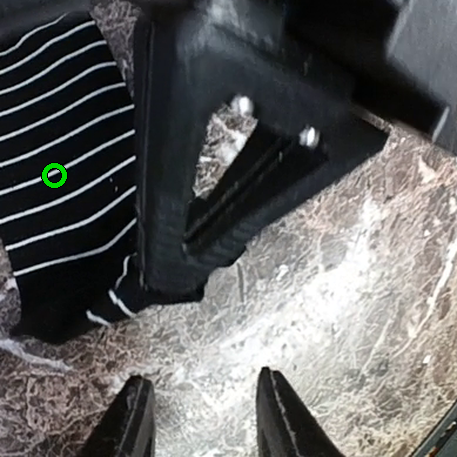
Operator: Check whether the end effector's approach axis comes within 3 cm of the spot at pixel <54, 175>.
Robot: no
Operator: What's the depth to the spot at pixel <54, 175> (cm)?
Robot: 15.9
